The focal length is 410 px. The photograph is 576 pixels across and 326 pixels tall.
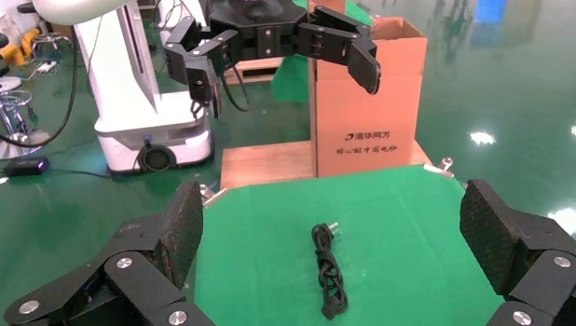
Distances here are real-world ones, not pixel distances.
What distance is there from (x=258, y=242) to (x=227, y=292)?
0.387ft

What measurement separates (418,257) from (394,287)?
0.265 ft

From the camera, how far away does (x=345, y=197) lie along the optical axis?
855 mm

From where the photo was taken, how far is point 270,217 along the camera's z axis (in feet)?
2.683

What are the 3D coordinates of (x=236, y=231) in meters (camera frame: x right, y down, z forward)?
(-0.098, 0.132, 0.785)

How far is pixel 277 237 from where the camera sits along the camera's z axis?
30.14 inches

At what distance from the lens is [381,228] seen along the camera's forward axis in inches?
30.31

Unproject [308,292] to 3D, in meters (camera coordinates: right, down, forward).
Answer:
(0.035, 0.209, 0.652)

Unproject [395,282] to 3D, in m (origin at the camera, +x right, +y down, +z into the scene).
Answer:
(0.180, 0.200, 0.665)

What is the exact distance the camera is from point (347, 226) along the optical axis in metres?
0.774

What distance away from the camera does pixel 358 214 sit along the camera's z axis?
805 mm

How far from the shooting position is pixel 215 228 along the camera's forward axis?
0.792 metres

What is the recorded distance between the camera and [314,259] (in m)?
0.711

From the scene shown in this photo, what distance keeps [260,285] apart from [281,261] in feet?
0.205

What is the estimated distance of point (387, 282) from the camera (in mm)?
666
